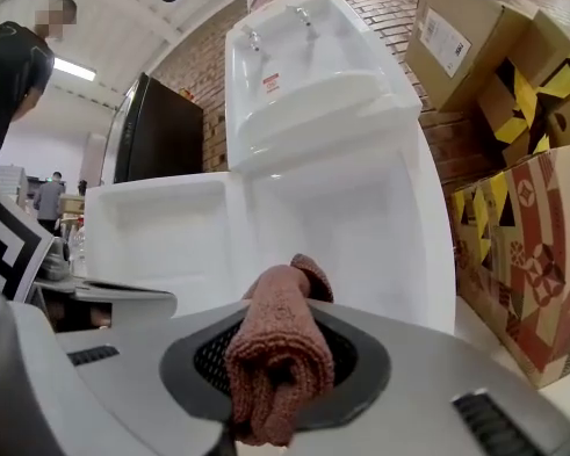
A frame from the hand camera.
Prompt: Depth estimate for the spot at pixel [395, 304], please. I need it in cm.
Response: 34.7

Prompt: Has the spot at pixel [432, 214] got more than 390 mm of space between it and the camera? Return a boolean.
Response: false

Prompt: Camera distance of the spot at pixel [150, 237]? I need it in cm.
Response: 26.9

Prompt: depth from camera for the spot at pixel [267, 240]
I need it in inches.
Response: 11.9

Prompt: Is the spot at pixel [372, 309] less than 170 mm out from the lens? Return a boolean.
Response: false

